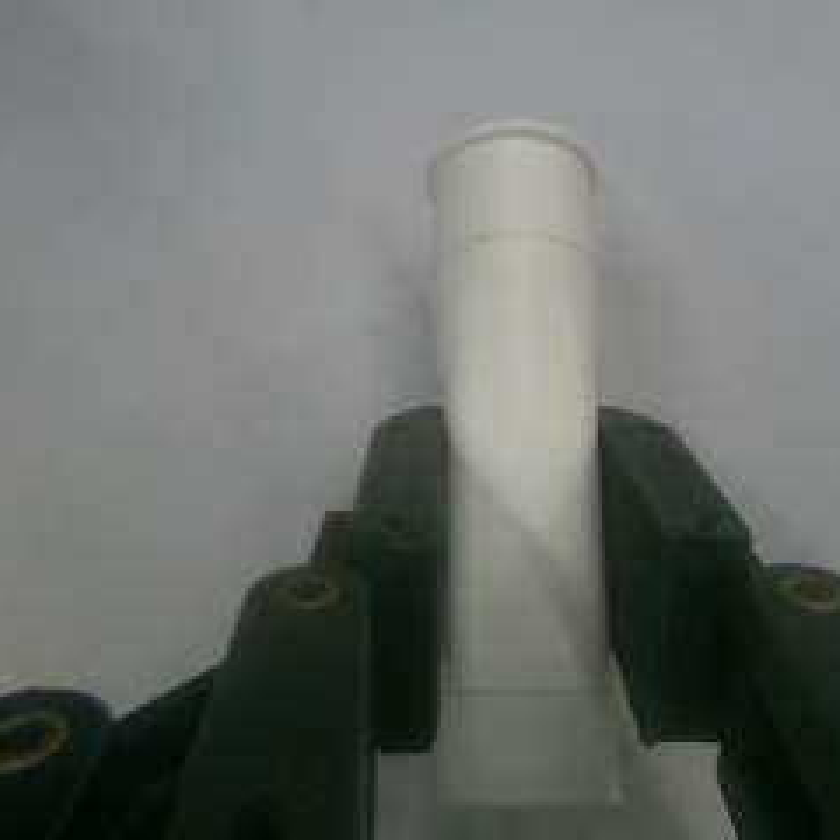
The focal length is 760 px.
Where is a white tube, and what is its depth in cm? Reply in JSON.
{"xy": [526, 743], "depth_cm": 7.7}
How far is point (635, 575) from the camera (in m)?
0.08
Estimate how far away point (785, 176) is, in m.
0.15
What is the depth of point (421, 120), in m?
0.16
